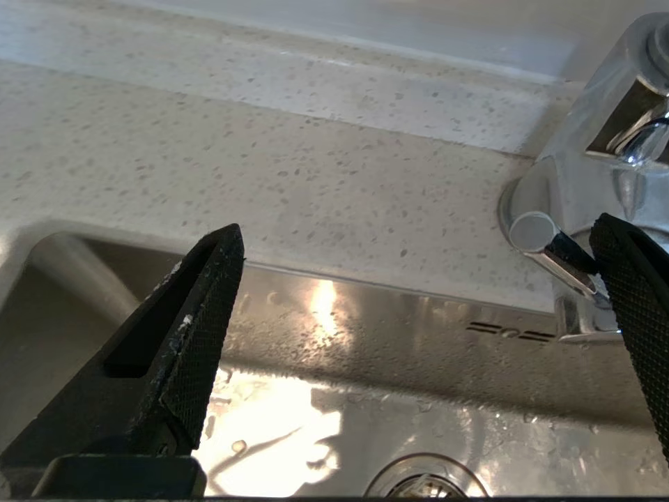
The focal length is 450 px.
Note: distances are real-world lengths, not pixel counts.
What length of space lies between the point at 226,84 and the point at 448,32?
0.133m

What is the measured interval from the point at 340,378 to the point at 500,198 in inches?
9.14

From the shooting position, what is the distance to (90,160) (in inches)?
10.52

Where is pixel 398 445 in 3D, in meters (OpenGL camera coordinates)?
(0.058, -0.176, -0.406)

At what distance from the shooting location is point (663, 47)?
147 millimetres

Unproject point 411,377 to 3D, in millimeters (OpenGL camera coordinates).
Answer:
(66, -108, -382)

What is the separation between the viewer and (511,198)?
0.809 ft

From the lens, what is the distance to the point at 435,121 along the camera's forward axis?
26.4 centimetres

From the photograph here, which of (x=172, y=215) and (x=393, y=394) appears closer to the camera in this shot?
(x=172, y=215)

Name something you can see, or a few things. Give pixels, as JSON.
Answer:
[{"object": "thin side lever", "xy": [551, 255]}]

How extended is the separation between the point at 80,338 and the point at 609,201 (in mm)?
279

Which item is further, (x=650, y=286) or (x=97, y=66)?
(x=97, y=66)

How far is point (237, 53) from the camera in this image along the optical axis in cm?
25.8

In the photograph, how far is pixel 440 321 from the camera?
0.272 m

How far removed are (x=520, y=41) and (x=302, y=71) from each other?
4.63 inches

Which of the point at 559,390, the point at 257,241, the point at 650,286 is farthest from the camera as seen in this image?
the point at 559,390

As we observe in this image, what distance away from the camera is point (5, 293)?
0.755 feet

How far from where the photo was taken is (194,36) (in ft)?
0.838
